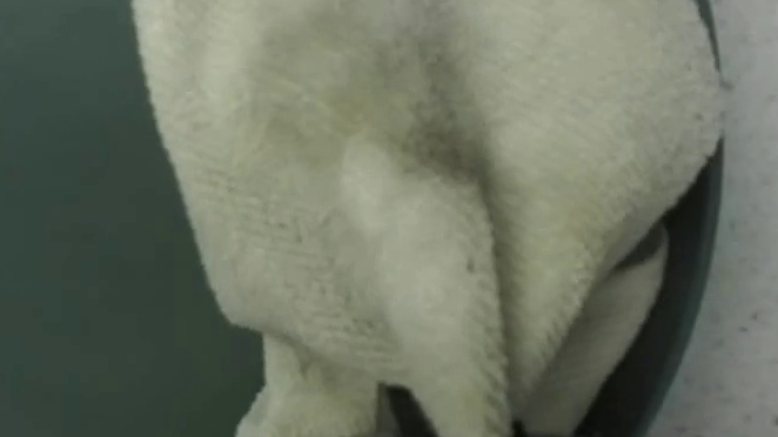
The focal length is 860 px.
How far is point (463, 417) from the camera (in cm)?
13.8
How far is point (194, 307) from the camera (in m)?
0.213
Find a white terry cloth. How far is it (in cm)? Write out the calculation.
Location: (433, 71)
Opposite edges: (182, 193), (681, 193)
Size in the image = 681 − 182 = 499 px
True size ≈ 9.1 cm
Distance from the camera = focal length × true size / size in the image = 860 × 9.1 / 499 = 15.7 cm
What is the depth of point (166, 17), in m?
0.161
